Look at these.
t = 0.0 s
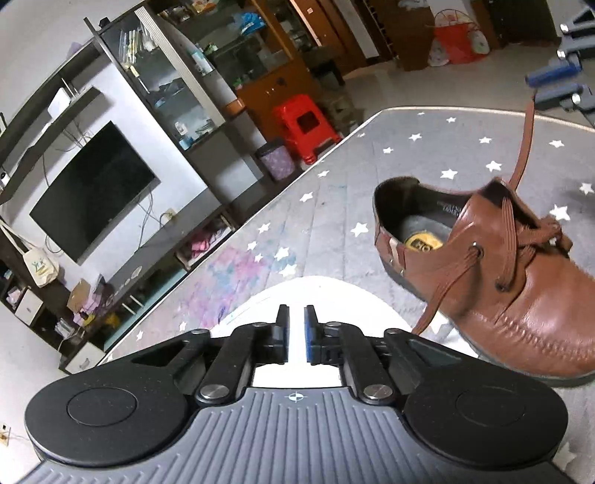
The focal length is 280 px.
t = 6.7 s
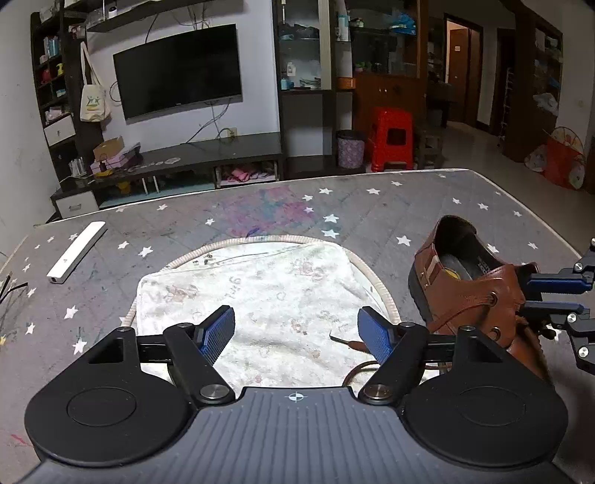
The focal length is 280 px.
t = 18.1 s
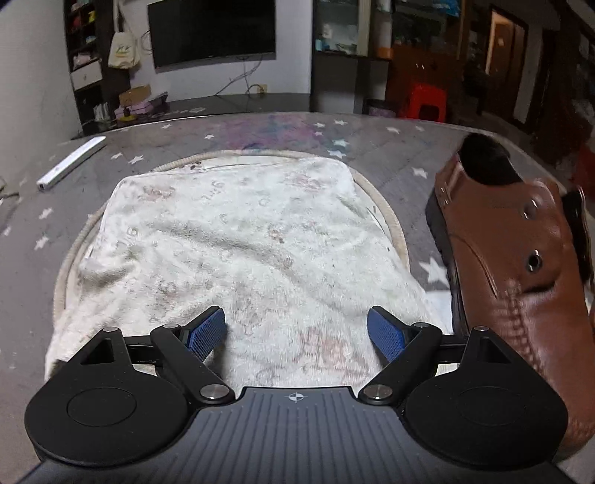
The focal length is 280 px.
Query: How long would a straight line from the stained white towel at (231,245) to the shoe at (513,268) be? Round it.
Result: Approximately 0.2 m.
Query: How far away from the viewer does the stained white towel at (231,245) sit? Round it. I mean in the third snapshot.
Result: 0.2 m from the camera.
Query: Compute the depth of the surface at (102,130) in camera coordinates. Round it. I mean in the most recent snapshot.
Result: Estimated at 1.6 m.
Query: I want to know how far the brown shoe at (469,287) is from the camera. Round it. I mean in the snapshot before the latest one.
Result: 0.2 m or so.
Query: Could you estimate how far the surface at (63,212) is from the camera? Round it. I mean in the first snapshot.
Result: Its depth is about 1.6 m.
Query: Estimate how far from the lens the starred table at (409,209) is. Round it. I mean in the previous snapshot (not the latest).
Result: 0.4 m from the camera.
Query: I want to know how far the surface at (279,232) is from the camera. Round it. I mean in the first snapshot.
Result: Estimated at 0.4 m.
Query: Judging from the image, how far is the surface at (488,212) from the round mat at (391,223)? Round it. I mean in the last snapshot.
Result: Roughly 0.1 m.
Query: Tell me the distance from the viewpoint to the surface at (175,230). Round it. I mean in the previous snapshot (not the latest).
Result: 0.4 m.
